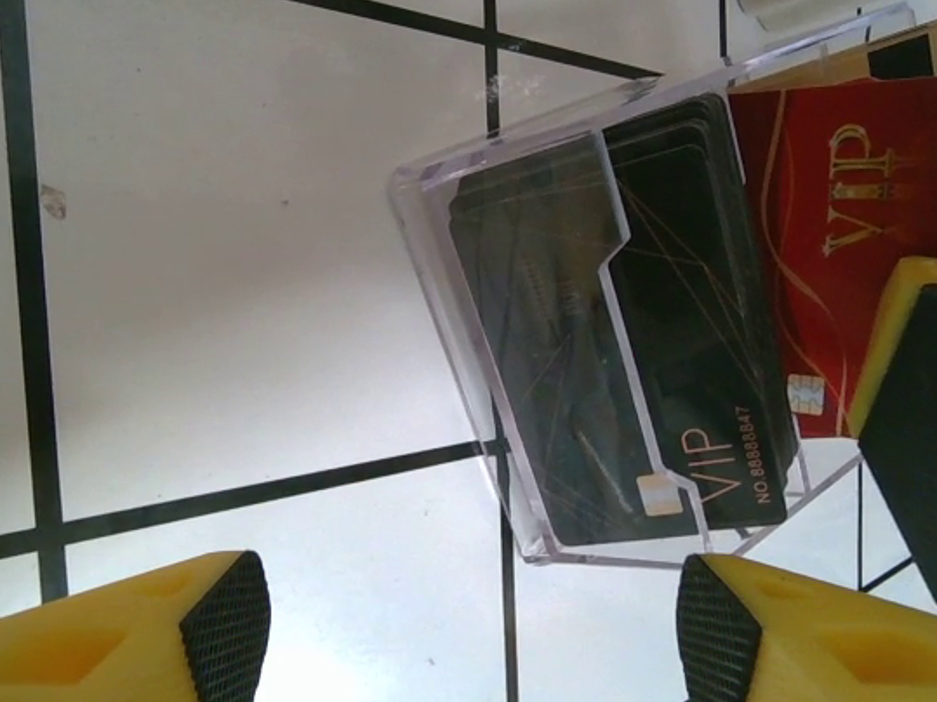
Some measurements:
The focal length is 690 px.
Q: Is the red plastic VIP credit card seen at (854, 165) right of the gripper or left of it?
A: Right
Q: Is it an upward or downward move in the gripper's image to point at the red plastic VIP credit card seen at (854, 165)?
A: Up
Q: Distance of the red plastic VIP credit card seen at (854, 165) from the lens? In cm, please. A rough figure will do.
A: 15 centimetres
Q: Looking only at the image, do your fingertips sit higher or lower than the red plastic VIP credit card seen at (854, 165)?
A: Lower
